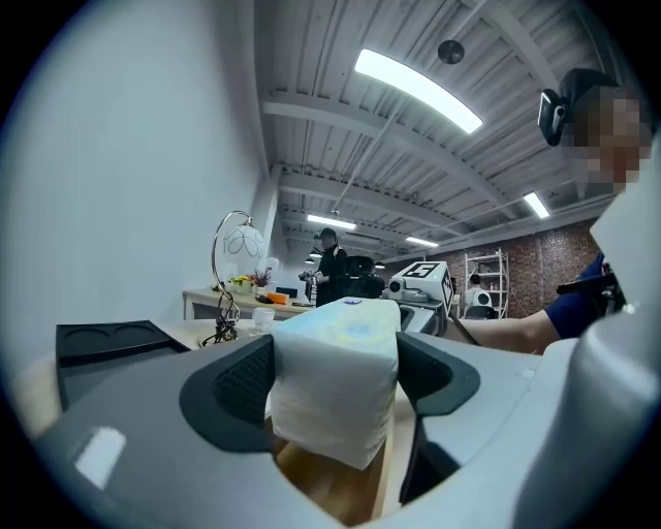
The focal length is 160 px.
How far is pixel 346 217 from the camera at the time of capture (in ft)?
13.231

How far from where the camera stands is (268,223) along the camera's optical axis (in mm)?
2353

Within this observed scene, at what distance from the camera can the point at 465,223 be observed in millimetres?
3295

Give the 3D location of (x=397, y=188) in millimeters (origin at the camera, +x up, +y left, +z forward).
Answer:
(1489, -1298, 2794)

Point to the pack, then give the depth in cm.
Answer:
(335, 397), 6.5 cm

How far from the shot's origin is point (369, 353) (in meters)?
0.064

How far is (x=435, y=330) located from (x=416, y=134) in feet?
7.782

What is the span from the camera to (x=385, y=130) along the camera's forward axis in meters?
1.388

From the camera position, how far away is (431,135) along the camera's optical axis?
149.9 cm

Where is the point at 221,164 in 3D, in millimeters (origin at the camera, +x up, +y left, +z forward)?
(913, 1018, 1122)

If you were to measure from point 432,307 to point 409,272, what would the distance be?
3.11 inches

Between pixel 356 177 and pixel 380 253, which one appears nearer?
pixel 356 177

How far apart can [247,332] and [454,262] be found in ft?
16.079

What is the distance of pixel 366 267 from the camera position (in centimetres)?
140.5

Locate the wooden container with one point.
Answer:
(331, 495)

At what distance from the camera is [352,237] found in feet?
14.257

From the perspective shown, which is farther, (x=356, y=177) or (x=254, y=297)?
(x=356, y=177)

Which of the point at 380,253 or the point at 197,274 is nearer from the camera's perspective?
the point at 197,274

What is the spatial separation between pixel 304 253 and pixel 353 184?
2341 mm
